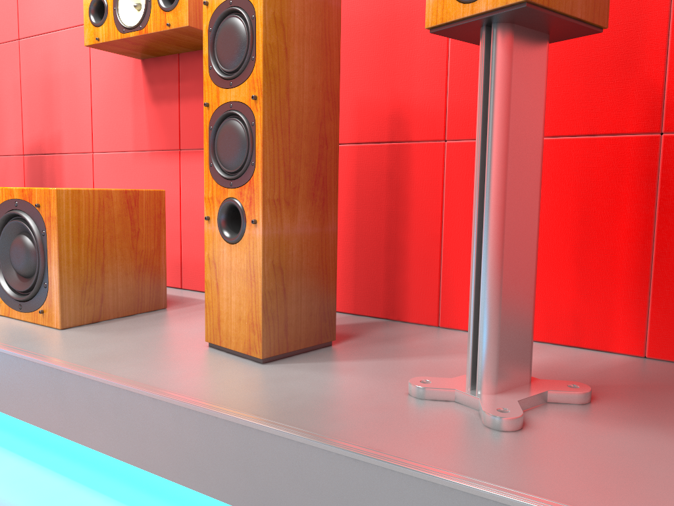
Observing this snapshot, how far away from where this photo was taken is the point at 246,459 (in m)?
0.93

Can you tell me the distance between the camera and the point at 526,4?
85cm

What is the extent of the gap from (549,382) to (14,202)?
54.7 inches

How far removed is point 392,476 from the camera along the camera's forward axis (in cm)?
79

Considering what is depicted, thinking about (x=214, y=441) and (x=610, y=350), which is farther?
(x=610, y=350)

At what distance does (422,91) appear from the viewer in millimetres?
1559

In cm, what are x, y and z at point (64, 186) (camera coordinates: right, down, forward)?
(-115, -28, 246)

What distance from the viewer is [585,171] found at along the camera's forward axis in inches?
53.4

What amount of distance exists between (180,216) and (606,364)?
1466mm

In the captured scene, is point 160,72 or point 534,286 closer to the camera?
point 534,286

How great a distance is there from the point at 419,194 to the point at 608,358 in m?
0.62

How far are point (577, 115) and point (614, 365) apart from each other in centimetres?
57

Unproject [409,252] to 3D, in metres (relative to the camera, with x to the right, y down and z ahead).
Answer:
(0.20, 0.00, 1.62)

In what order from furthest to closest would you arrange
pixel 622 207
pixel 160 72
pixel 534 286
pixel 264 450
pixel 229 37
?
pixel 160 72, pixel 622 207, pixel 229 37, pixel 534 286, pixel 264 450

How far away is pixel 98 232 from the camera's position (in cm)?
156

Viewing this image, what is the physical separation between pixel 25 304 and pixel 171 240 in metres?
0.64

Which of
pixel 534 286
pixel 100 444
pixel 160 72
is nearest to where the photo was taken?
pixel 534 286

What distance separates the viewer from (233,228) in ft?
4.24

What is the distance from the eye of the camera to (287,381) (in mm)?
1117

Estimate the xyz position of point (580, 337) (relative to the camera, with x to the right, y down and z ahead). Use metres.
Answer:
(0.58, 0.20, 1.39)

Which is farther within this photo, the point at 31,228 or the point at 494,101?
the point at 31,228

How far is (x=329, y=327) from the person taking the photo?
4.48 ft

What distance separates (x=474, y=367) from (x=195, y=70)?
4.82ft
